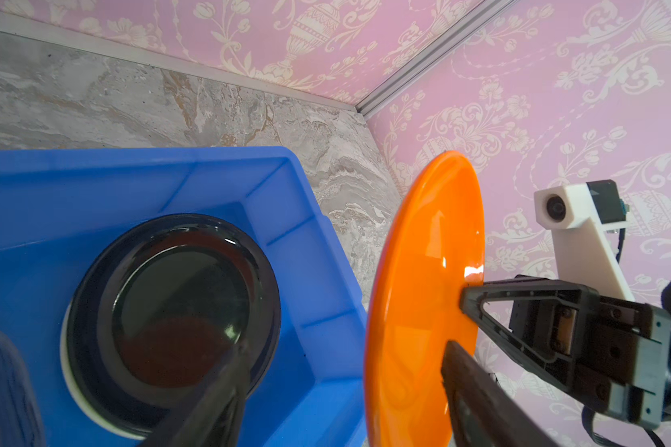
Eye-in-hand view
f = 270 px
Operator: What left/right and up/down correction puts the blue plastic bin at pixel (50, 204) dead ahead of the jaws, in cm?
Robot: 17.6 cm to the left and 1.4 cm up
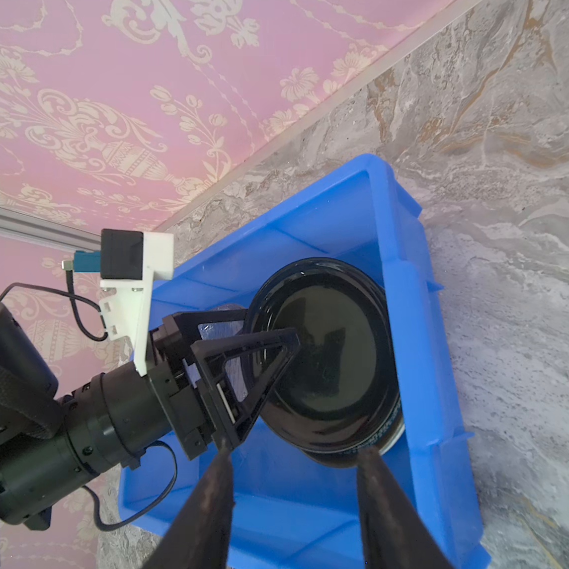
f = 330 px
Operator: What left/right and up/down correction puts the blue plastic bin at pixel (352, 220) dead ahead of the jaws, in cm?
Robot: 4.9 cm to the right and 0.3 cm up
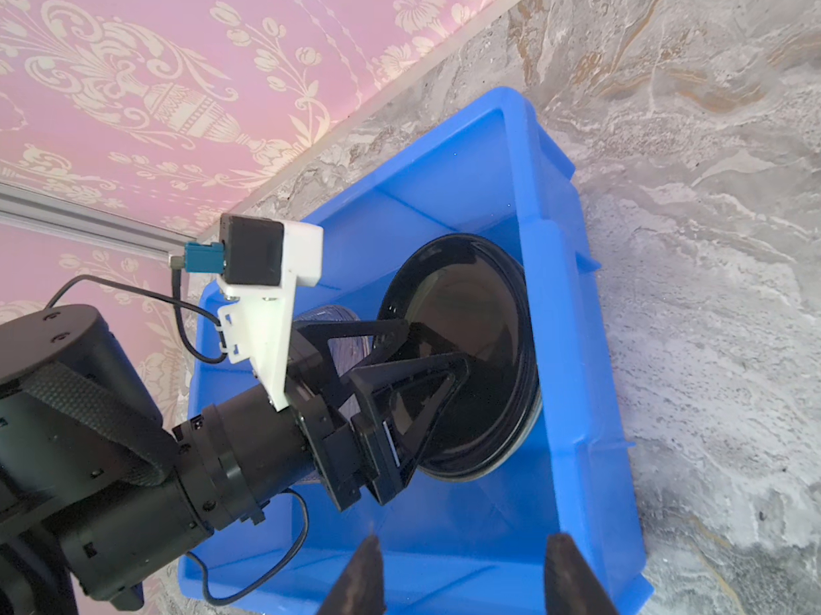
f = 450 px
Operator: What left/right and up/down correction puts the blue plastic bin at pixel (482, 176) dead ahead of the jaws, in cm?
Robot: 1.3 cm to the right and 3.2 cm up
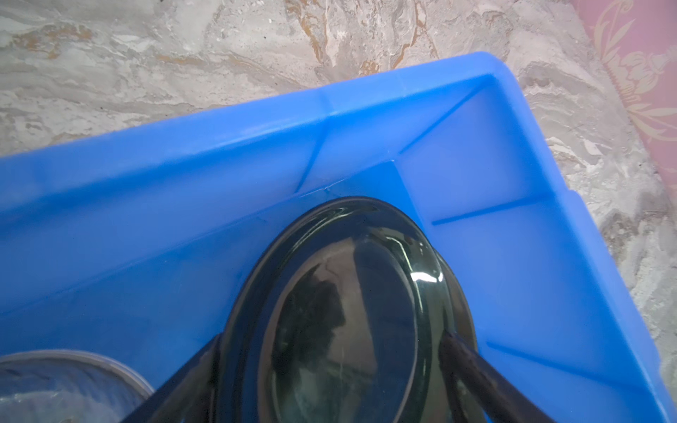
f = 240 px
Operator: What left/right and up/down correction puts the blue bin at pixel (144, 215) dead ahead of the jaws, in cm?
Robot: 6.8 cm to the left and 4.8 cm up
